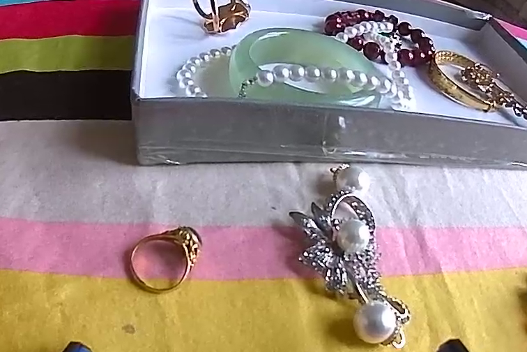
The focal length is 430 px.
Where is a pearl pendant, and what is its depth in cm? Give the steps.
Pixel: (373, 323)
Edge pixels: (375, 300), (375, 343)
Span in pixels = 343 - 300 = 43 px
Physical span ≈ 1.4 cm
Depth = focal length · physical span / span in pixels = 430 · 1.4 / 43 = 14.0 cm
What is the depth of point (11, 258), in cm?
13.2
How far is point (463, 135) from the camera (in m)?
0.186
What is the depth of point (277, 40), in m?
0.217
